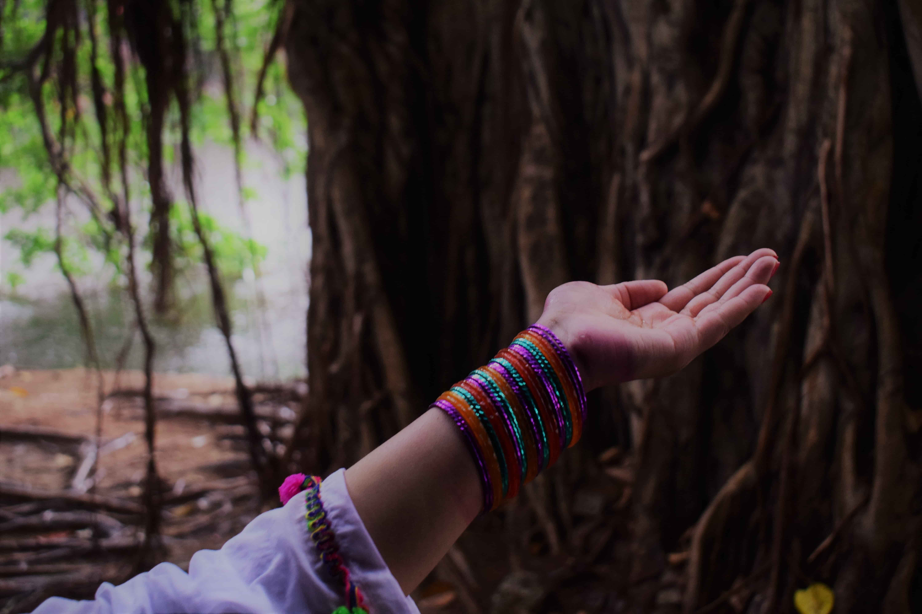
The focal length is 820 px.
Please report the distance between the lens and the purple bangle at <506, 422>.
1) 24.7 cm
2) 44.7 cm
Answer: 2
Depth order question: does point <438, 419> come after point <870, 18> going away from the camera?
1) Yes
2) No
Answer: 2
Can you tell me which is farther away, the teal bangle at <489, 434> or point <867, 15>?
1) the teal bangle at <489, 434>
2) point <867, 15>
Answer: 2
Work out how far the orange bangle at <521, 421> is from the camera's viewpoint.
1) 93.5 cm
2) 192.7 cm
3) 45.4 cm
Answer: 3
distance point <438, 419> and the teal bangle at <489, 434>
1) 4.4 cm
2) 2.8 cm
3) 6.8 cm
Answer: 2
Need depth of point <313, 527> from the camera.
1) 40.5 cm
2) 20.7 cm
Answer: 1
